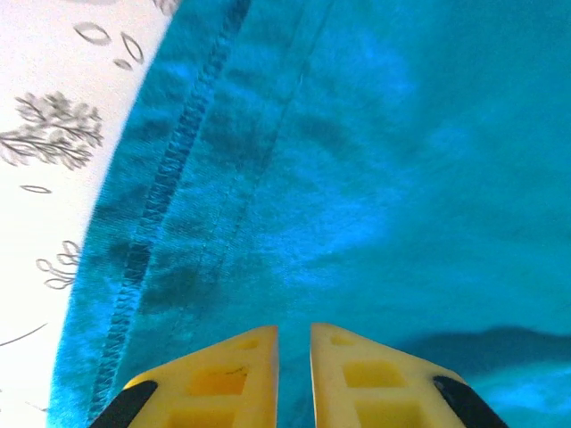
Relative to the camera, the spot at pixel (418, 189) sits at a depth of 5.0 in.
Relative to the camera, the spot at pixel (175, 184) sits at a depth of 3.8 in.
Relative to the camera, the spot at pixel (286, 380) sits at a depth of 5.1 in.
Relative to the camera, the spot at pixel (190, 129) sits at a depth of 3.7 in.
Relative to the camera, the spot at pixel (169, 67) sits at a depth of 3.5 in.
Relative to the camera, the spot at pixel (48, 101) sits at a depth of 3.2 in.
